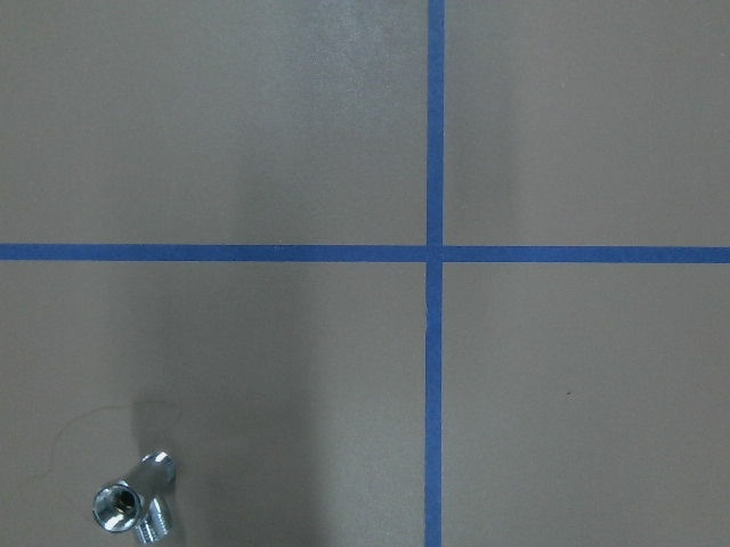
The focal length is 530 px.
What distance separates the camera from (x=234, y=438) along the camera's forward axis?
0.32 m

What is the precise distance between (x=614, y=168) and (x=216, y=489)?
1.026 feet

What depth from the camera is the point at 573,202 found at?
32.2 cm

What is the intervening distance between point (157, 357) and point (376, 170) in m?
0.17

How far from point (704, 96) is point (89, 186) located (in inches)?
14.99

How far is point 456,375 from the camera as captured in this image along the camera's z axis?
32.1 centimetres

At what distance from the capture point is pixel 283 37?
0.32 metres

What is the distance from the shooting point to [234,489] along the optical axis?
320mm

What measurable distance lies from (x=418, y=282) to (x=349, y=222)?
0.181 feet

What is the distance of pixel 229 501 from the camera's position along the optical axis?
1.049ft

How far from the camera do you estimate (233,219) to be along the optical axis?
1.051 ft

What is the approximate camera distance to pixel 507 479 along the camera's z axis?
0.32 m

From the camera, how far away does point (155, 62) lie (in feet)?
1.05

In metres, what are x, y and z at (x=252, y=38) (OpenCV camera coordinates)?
(-0.069, -0.142, 0.321)

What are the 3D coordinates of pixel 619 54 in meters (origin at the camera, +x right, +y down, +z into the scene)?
(0.156, -0.134, 0.322)

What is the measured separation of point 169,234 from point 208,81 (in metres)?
0.10

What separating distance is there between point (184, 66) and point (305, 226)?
122 millimetres

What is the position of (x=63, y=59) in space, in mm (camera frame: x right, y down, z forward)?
(-184, -129, 319)
